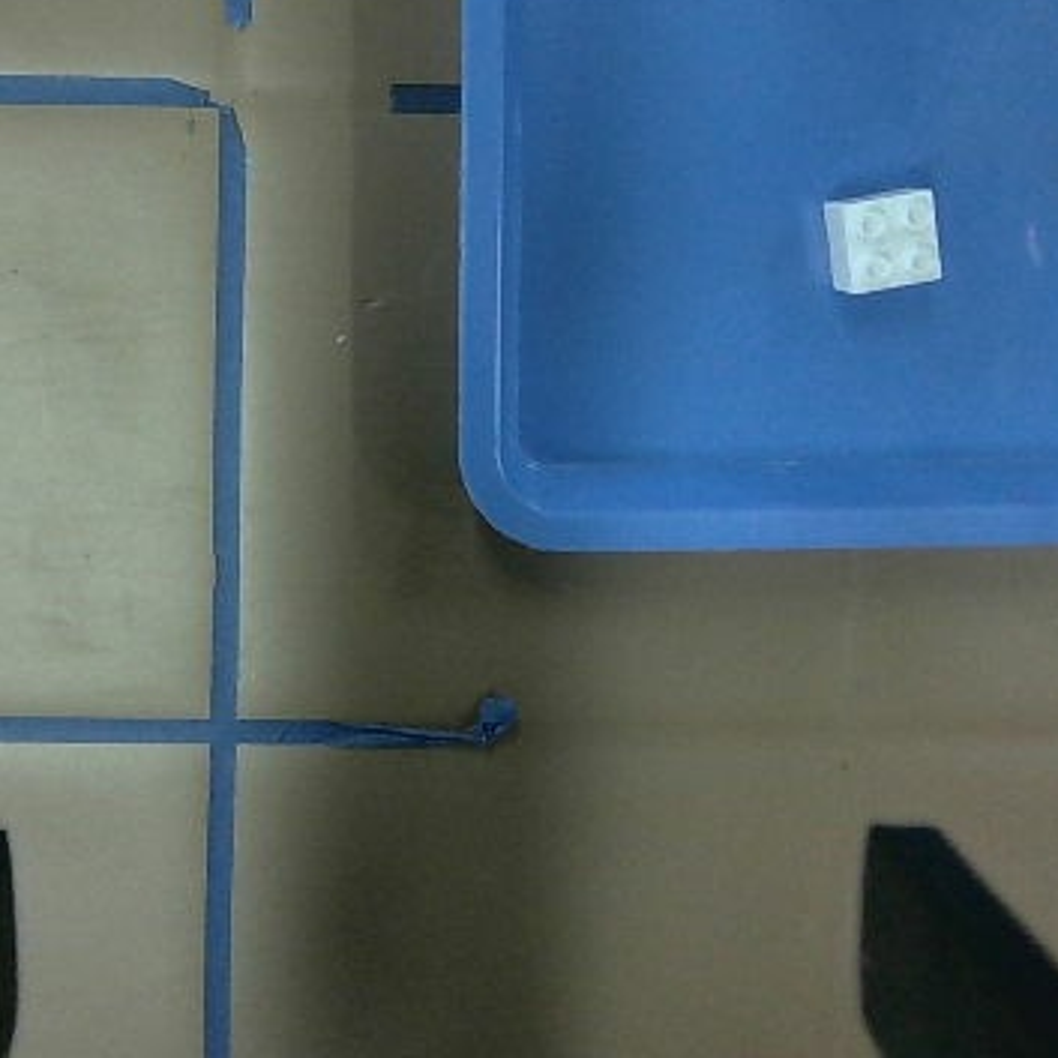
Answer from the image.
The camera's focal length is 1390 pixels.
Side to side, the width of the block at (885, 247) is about 3.7 centimetres.
